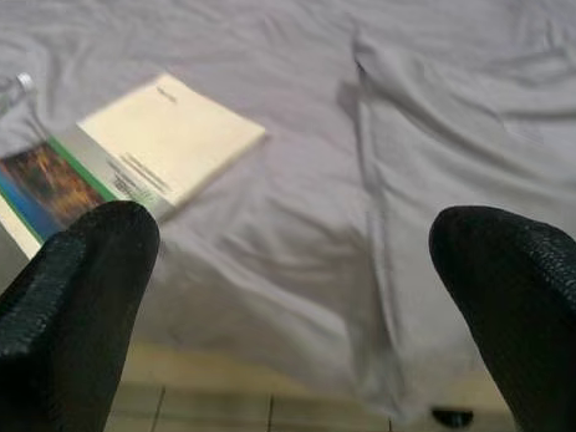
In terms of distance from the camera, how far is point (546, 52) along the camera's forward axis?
0.637 meters

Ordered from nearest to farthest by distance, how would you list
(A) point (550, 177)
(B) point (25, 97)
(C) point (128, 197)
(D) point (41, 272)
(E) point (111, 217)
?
(D) point (41, 272) → (E) point (111, 217) → (A) point (550, 177) → (C) point (128, 197) → (B) point (25, 97)

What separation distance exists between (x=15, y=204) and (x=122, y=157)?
125 millimetres

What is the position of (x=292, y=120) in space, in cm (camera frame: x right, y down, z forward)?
(0.6, -11.7, 61.6)

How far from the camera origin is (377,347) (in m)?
0.556

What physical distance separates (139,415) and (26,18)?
2.425ft

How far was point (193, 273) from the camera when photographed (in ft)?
1.713

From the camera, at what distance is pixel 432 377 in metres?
0.504

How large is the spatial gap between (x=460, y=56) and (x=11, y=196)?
595 mm

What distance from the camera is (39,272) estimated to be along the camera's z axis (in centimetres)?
6.8

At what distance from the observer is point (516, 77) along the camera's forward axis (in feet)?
1.993

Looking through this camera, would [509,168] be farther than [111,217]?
Yes

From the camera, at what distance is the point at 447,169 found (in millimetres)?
498

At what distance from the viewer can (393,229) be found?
49.2 centimetres

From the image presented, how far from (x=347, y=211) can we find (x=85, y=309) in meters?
0.463

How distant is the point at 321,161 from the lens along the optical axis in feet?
1.842

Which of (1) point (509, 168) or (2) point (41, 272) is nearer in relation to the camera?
(2) point (41, 272)

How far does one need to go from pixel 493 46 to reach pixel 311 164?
0.357 m

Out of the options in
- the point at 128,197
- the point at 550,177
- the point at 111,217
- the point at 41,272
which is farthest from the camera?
the point at 128,197

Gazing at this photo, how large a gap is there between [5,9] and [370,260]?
880 millimetres

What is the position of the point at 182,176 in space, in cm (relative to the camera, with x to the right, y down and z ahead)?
(-11.7, -4.4, 55.6)

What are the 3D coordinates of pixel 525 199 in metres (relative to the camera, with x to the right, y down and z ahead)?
(0.215, -0.015, 0.467)

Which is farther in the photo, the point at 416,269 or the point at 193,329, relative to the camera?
the point at 193,329
